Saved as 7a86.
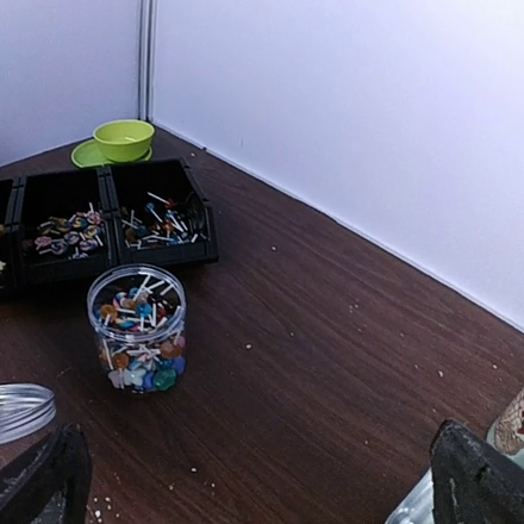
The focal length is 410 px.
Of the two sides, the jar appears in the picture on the left.
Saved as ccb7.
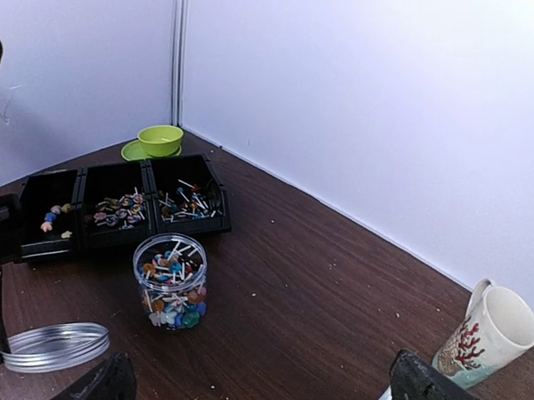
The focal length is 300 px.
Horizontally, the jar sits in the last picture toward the left.
